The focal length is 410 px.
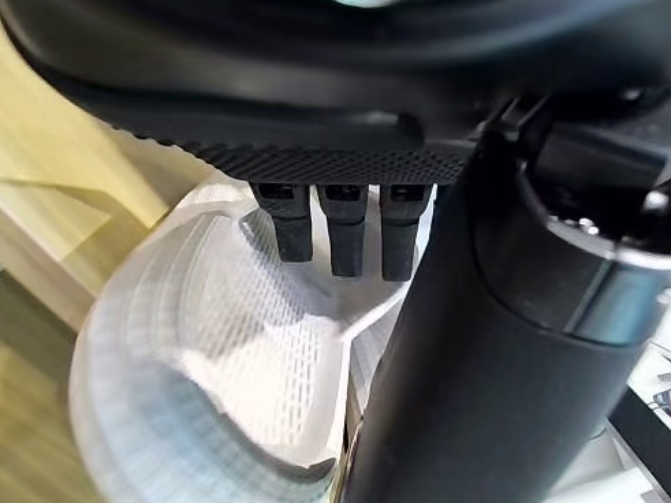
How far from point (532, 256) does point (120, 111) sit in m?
0.059

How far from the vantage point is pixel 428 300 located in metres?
0.068

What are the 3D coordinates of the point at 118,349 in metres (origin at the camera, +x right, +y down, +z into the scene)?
(-0.059, 0.027, 0.121)

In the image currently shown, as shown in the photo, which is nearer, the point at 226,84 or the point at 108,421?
the point at 226,84

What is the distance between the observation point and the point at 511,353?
0.192 feet

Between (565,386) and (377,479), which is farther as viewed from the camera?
(377,479)

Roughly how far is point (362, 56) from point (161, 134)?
0.034 m

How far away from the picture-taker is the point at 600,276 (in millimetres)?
49

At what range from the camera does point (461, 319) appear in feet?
0.202

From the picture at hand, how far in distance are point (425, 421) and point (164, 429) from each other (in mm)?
81

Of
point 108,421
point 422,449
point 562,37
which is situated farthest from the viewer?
point 108,421

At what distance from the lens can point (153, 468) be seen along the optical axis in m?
0.115

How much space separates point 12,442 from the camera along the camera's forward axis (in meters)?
0.257

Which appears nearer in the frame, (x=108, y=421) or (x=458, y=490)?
(x=458, y=490)

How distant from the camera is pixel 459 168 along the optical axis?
74 mm

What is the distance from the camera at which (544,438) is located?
0.064 meters

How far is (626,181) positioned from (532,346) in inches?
1.01

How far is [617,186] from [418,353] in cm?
3.9

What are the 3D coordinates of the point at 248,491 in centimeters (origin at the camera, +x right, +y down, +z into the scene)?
(-2.6, 7.1, 12.5)

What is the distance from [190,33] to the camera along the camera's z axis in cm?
5.1

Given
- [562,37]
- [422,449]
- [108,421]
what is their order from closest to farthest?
[562,37], [422,449], [108,421]

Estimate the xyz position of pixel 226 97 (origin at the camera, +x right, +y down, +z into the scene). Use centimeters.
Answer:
(-1.4, -2.0, 5.7)

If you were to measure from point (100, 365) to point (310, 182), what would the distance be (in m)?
0.079
